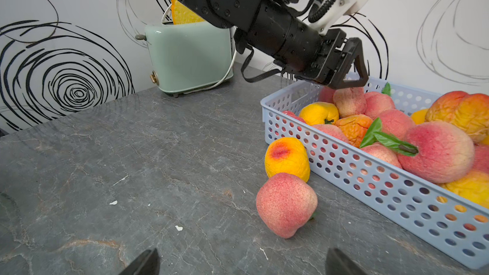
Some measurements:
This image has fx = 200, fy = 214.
Query: how much up/down does the arm need to go, in the gripper frame, to face the orange-yellow peach at (x=475, y=112) straight on
Give it in cm. Leave out the unit. Use signs: + is up.
Result: 1.2
Query: What forward advance puts the fingertips level with the basket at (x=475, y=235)? Give it in cm. Leave out the unit.
Result: 8.1
Query: quick check: the orange-yellow peach at (x=475, y=112) left or right of the tool tip
Result: right
Query: Teleop check — nudging the hand 43 cm forward, would it still be short of the orange-yellow peach at (x=475, y=112)? Write 1 for yes and 0 for no.
Result: 0
